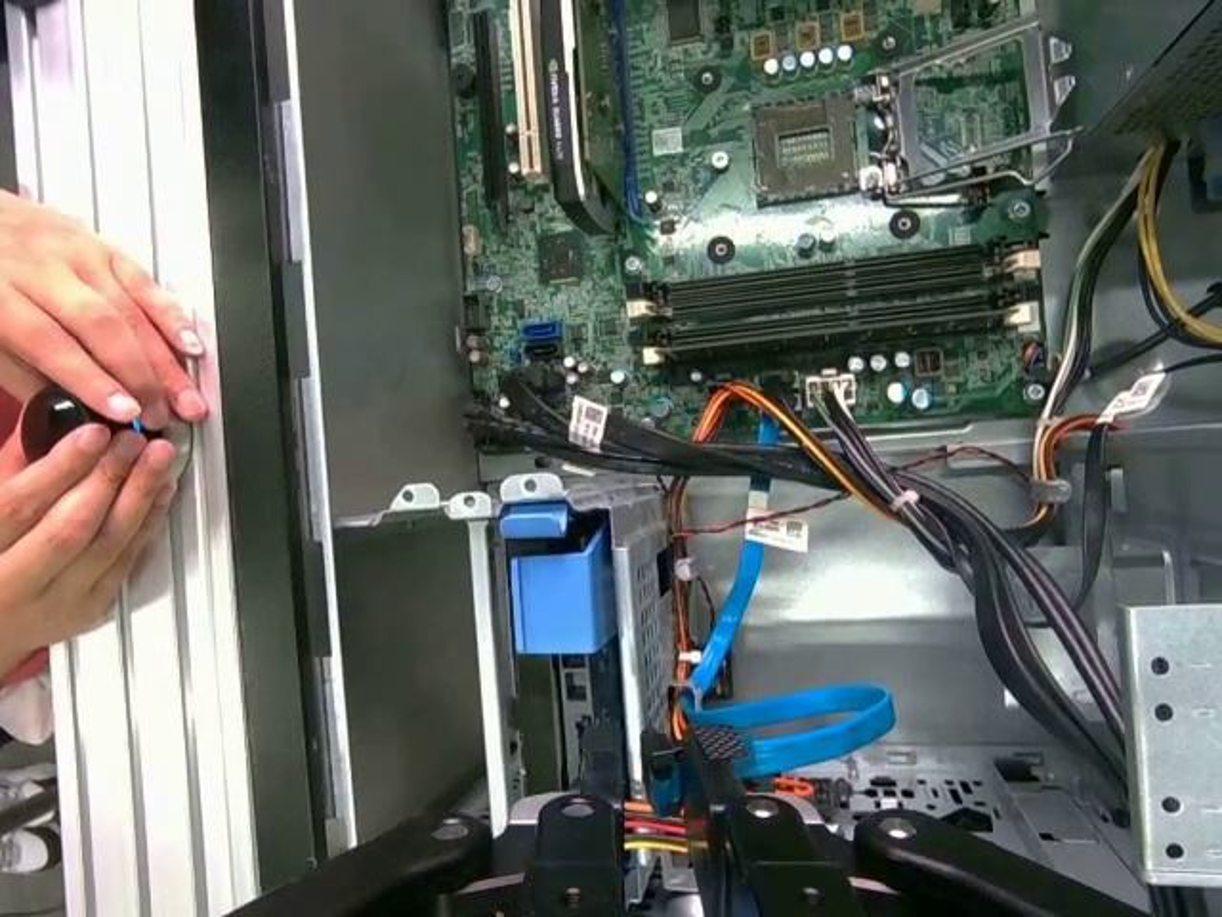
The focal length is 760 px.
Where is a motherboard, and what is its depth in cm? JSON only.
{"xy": [701, 209], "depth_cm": 33.1}
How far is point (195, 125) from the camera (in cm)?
41.7
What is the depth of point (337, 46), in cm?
23.9
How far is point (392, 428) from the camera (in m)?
0.273
